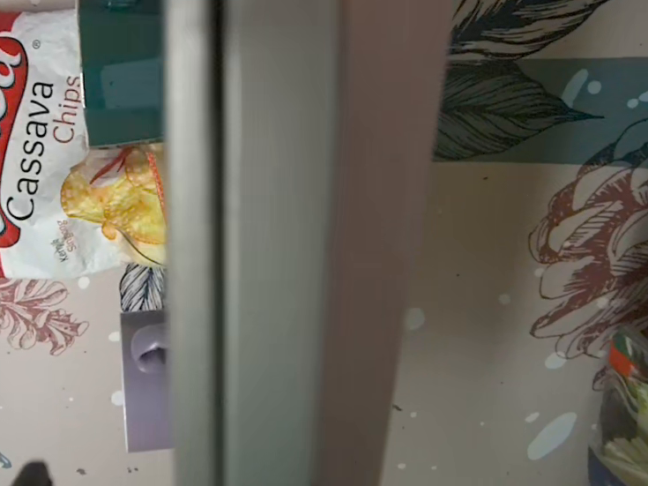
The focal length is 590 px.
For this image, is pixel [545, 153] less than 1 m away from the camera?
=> Yes
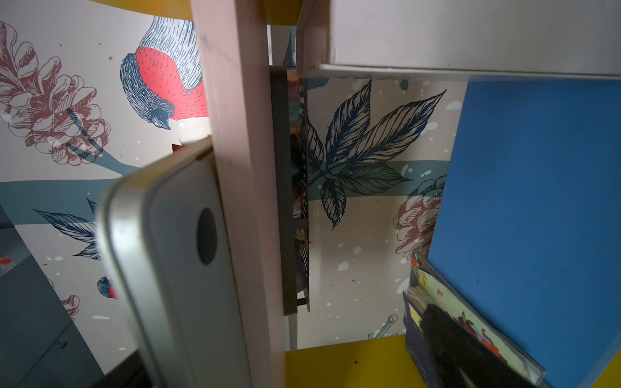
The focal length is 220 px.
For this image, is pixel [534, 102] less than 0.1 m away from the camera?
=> No
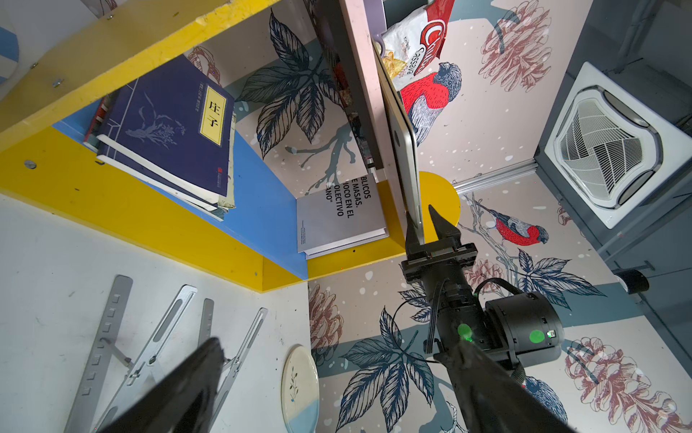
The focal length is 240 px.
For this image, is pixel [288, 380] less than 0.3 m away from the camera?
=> No
